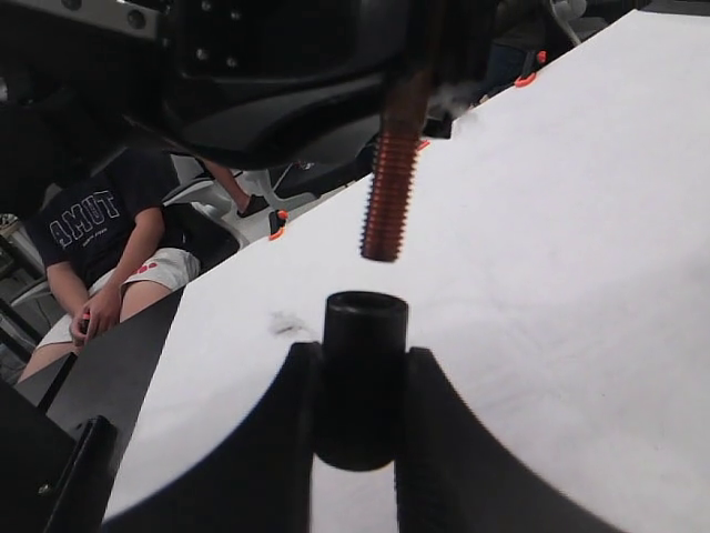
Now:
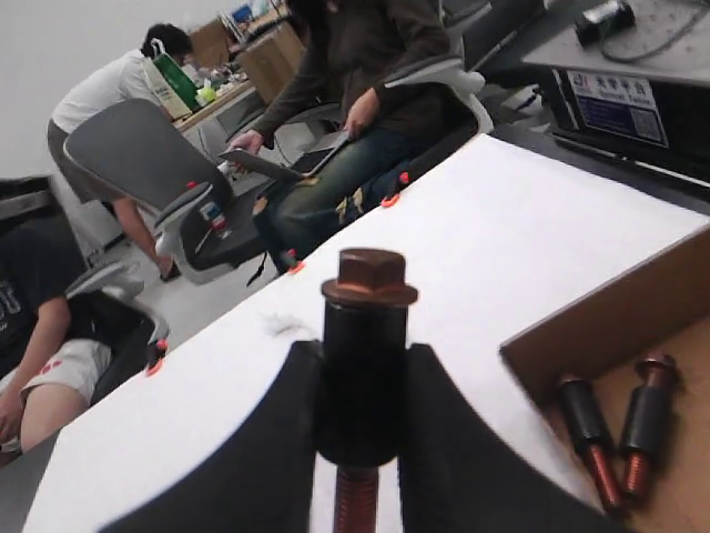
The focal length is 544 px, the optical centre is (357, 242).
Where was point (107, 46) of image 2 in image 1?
out of view
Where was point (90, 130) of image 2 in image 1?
hidden
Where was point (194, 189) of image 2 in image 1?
hidden
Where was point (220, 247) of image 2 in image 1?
[303, 177]
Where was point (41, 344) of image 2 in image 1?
[137, 249]
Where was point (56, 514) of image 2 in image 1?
[190, 345]
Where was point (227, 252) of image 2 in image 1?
[312, 180]
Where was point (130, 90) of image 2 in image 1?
hidden
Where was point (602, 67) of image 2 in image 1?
out of view
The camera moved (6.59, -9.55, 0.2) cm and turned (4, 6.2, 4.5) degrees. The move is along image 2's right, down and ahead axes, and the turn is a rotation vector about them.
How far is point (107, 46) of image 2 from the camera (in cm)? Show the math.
Match in image 1: out of view, so can't triangulate
Depth by eye: about 302.5 cm
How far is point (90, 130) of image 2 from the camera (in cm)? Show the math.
Match in image 1: hidden, so can't triangulate
Depth by eye: about 188.3 cm
